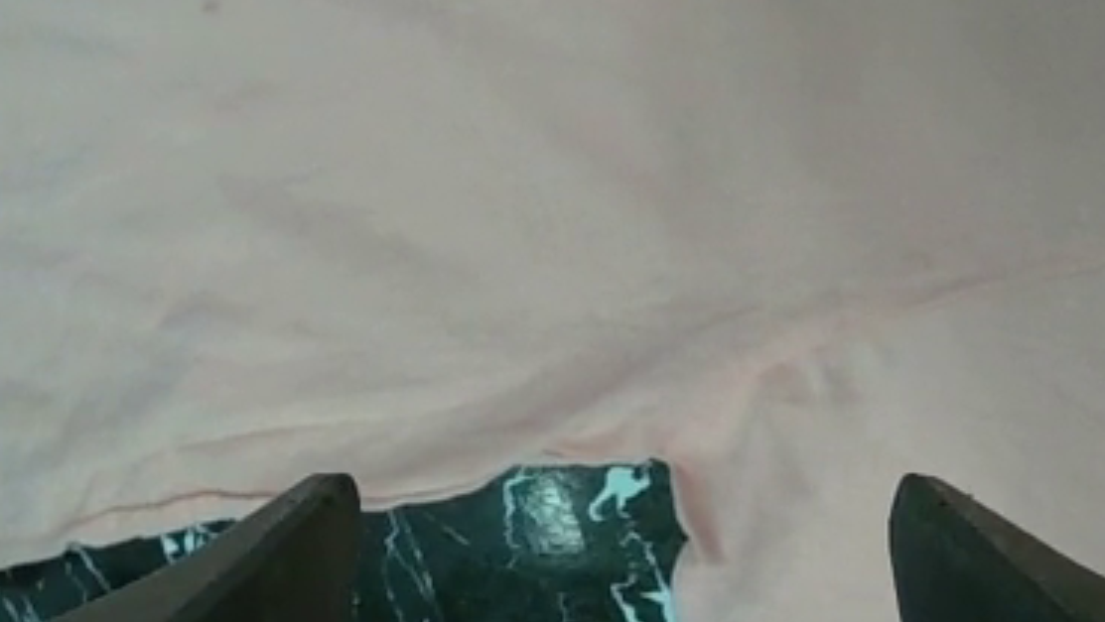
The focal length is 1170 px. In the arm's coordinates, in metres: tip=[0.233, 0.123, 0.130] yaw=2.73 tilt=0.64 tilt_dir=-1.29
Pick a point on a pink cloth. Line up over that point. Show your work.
Pink cloth: at (811, 66)
Going straight down, the gripper lands at: (863, 255)
Offset right in the picture ≈ -0.012 m
Offset up in the picture ≈ 0.038 m
Picture right, in the arm's axes = (cos(yaw), sin(yaw)) = (cos(2.73), sin(2.73)) = (-0.916, 0.400)
Picture up, in the arm's axes = (-sin(yaw), cos(yaw)) = (-0.400, -0.916)
Move = offset right · picture right + offset up · picture up = -0.012 · (-0.916, 0.400) + 0.038 · (-0.400, -0.916) = (-0.004, -0.040) m
Goal = tip + move = (0.233, 0.123) + (-0.004, -0.040) = (0.229, 0.083) m
Distance to move = √((-0.004)² + (-0.040)²) = 0.040 m
Already lined up (within 0.02 m)? 0.040 ≥ 0.02, so no
